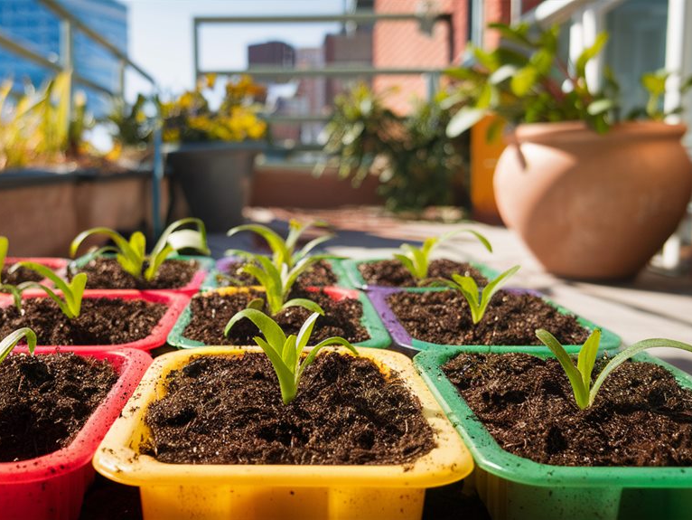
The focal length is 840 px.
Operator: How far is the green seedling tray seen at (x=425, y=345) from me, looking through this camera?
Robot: 13.4 inches
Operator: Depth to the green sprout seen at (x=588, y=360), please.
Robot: 11.1 inches
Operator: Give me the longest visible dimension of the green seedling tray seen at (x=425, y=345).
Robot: 4.2 inches
